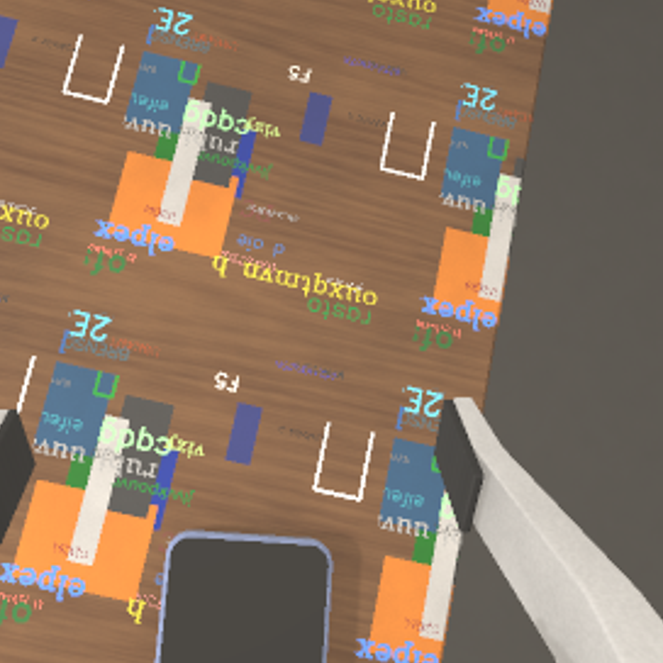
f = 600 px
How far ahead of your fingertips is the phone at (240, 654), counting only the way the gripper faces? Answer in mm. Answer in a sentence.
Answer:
The phone at (240, 654) lies ahead of the gripper tips, along the gripper axis, by 26 millimetres.
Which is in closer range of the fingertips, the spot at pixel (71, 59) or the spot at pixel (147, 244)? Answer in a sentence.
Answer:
Given the spot at pixel (71, 59) and the spot at pixel (147, 244), the closer one to the gripper is the spot at pixel (147, 244).
